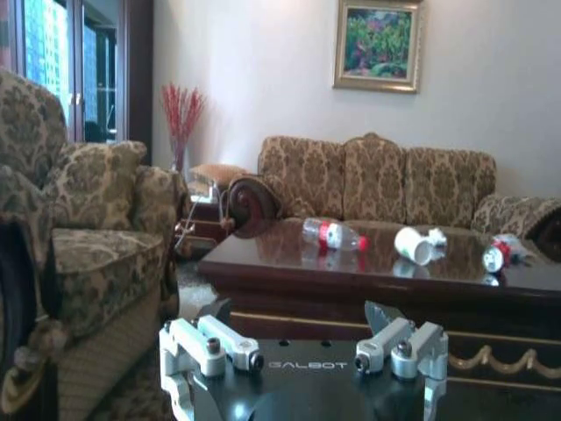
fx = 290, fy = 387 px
| pixel column 450, row 54/the red label located at column 324, row 233 farther from lens | pixel column 450, row 54 |
| pixel column 423, row 82 depth value | 9.3 ft |
| larger camera distance the white paper cup located at column 412, row 244 or pixel column 193, row 62 | pixel column 193, row 62 |
